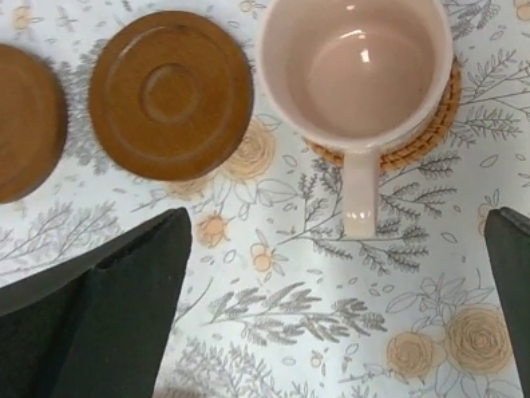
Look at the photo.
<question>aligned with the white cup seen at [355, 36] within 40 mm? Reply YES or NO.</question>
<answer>NO.</answer>
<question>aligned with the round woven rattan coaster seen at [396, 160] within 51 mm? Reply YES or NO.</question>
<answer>NO.</answer>
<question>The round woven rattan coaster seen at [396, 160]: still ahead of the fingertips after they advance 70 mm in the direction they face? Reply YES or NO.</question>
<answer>YES.</answer>
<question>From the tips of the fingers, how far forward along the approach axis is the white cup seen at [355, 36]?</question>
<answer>170 mm.</answer>
